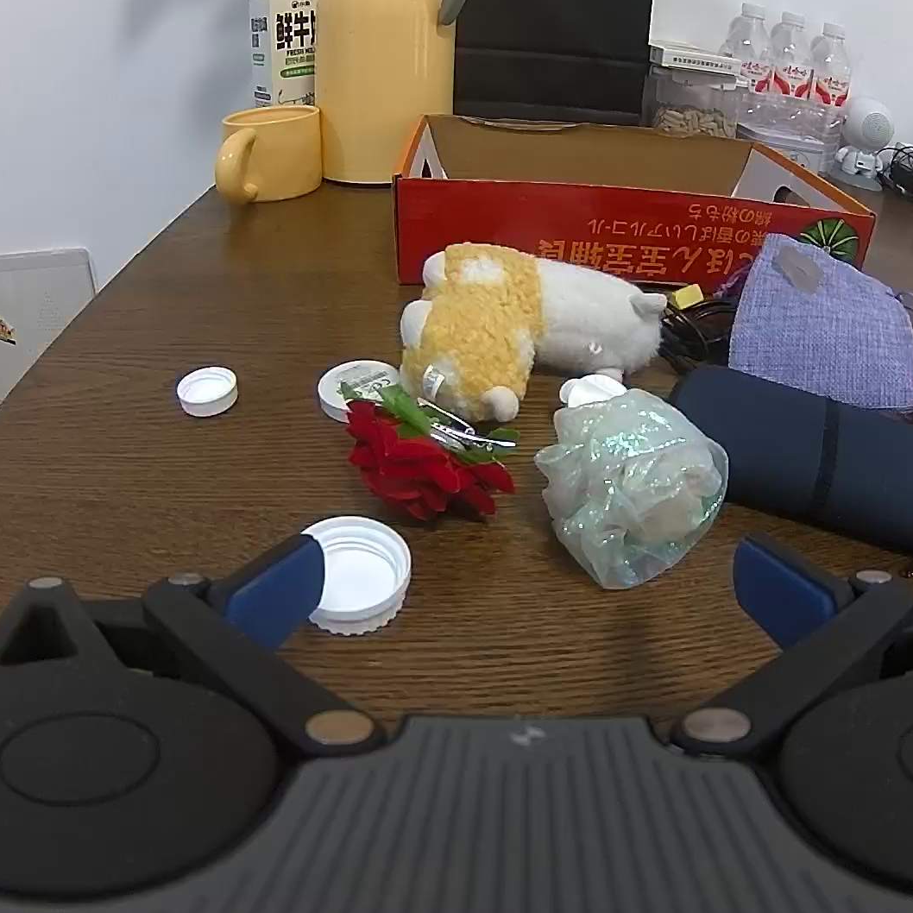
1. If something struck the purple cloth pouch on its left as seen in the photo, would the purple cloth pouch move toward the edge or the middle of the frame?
the edge
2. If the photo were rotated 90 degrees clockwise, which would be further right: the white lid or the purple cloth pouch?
the purple cloth pouch
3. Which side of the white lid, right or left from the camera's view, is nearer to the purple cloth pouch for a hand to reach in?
right
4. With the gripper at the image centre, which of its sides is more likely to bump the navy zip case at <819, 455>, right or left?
right
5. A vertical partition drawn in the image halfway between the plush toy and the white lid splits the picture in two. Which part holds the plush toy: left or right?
right
